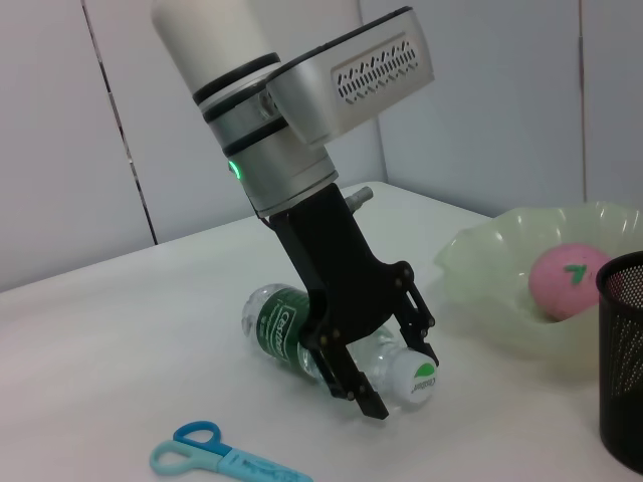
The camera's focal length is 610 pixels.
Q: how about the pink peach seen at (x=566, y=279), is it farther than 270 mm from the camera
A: yes
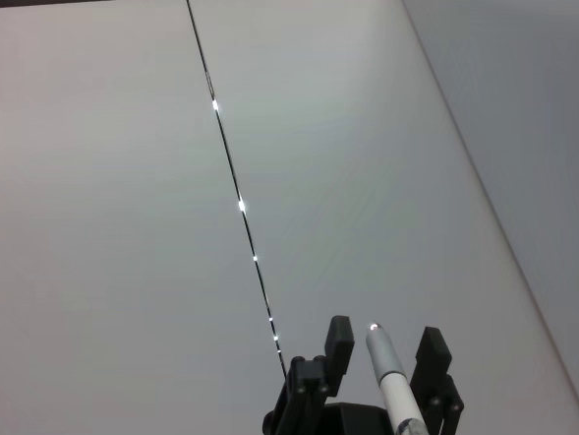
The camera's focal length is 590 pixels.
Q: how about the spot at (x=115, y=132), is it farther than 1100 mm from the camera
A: no
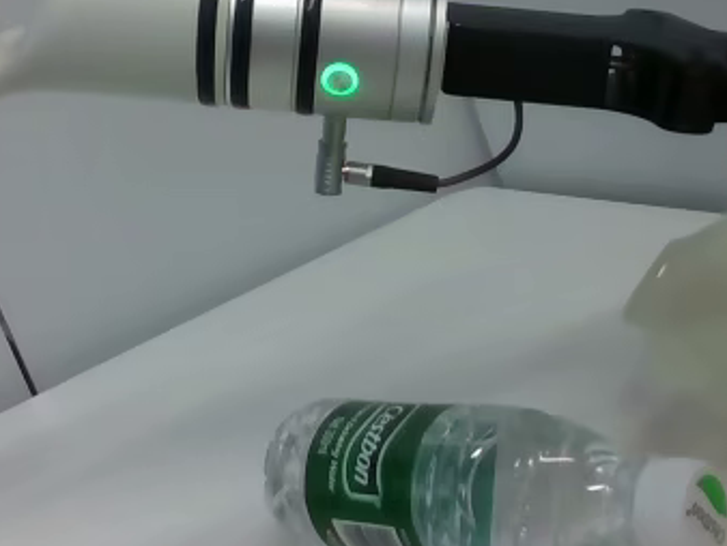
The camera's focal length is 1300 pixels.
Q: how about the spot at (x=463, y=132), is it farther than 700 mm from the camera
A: yes
